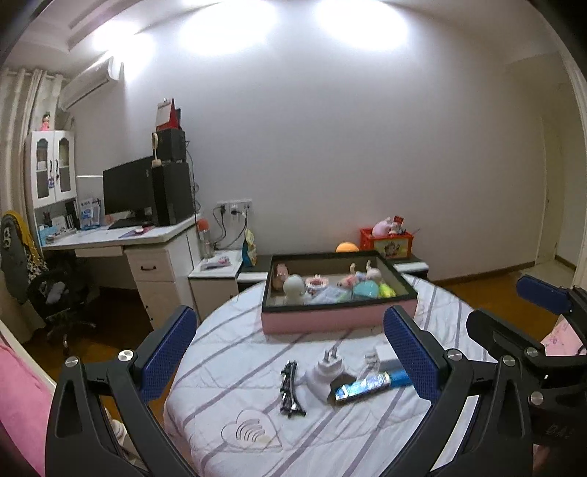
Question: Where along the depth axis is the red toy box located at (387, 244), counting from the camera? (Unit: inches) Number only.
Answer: 52.2

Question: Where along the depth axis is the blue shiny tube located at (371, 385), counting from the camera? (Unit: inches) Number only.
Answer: 9.0

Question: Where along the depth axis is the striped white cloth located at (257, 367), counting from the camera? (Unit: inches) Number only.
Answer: 11.4

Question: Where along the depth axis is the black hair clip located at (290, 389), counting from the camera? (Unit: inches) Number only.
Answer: 9.6

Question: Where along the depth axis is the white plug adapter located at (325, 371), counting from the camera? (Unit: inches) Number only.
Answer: 9.1

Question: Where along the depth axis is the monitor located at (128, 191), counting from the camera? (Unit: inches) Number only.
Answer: 50.3

